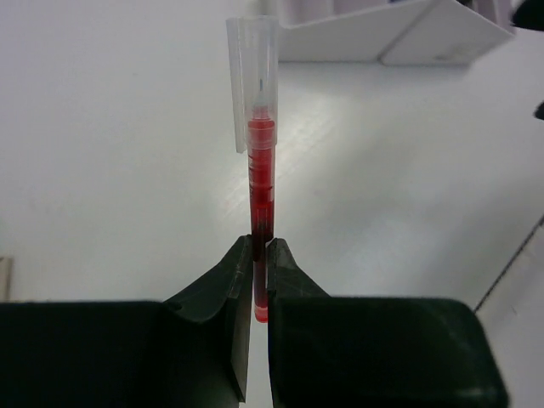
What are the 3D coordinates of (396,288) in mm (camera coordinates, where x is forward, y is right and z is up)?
(413, 153, -100)

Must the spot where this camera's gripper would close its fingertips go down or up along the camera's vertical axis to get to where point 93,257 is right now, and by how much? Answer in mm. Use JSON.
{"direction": "down", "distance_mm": 36}

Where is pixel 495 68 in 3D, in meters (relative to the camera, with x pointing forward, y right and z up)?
(0.467, 0.315, 0.199)

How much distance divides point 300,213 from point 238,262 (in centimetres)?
29.1

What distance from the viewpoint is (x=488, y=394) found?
3.0cm

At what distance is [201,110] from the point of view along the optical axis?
38.8 centimetres

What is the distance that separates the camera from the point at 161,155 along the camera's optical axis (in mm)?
376

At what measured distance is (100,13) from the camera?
0.376 meters

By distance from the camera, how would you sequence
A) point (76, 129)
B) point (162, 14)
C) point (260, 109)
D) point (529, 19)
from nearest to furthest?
point (260, 109), point (529, 19), point (76, 129), point (162, 14)

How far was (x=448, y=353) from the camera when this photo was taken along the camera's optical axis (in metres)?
0.032

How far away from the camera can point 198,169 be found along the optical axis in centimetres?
38.2

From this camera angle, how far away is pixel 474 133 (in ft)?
1.481

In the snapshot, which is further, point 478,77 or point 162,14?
point 478,77

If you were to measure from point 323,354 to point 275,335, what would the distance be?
15 millimetres

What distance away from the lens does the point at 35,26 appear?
0.362 meters

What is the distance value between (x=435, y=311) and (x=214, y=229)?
1.168 feet

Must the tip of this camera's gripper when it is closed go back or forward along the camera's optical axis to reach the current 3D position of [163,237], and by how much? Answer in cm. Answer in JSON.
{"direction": "forward", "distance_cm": 22.0}

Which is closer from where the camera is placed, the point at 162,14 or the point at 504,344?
the point at 162,14

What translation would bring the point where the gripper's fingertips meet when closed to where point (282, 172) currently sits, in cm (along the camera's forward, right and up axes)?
(25.0, 1.6, 5.9)

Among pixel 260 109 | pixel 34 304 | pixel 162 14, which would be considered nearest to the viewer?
pixel 34 304

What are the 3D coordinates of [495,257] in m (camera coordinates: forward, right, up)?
(0.441, 0.296, -0.066)

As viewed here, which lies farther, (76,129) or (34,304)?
(76,129)

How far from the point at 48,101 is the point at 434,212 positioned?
478 millimetres

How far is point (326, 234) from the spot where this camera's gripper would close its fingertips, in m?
0.263

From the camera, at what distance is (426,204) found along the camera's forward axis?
0.430 meters

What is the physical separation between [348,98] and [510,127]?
0.243m

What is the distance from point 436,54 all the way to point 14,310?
1.627ft
